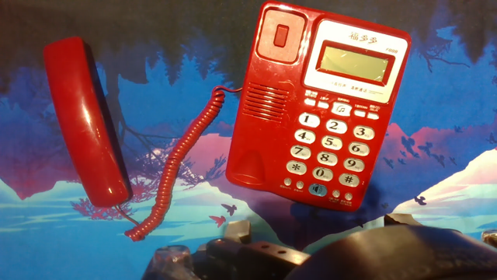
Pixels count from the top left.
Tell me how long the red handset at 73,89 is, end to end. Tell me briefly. Estimated 19.5 centimetres.
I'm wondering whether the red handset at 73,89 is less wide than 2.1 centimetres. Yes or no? no
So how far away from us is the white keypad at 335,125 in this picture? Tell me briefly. Around 38.1 centimetres.
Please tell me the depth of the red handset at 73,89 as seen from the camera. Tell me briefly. Depth: 38.9 centimetres.
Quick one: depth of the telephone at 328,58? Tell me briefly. The telephone at 328,58 sits about 36.9 centimetres away.
